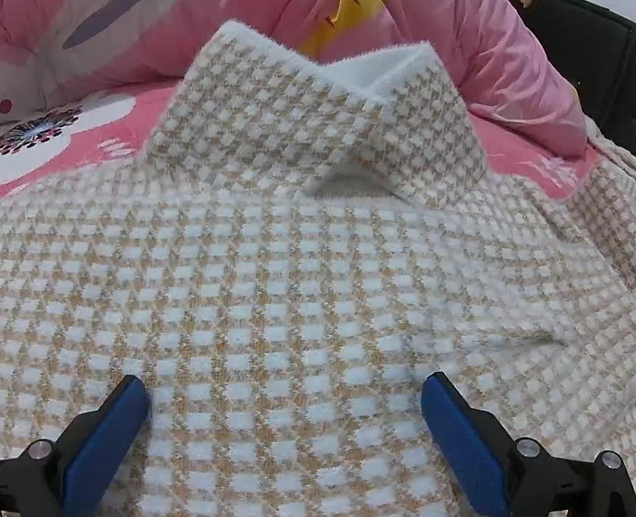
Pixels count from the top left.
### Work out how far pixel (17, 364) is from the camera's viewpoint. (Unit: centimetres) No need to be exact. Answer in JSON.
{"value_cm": 9}

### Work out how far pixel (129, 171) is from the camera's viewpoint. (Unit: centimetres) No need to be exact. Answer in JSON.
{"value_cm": 19}

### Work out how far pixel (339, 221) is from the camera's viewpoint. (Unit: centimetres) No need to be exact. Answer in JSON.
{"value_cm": 17}

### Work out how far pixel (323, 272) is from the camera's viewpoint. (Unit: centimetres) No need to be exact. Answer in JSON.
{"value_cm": 15}

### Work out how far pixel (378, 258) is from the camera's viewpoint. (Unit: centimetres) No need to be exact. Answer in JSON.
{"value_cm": 16}

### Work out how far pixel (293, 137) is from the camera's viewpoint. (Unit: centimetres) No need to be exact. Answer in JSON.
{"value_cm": 20}

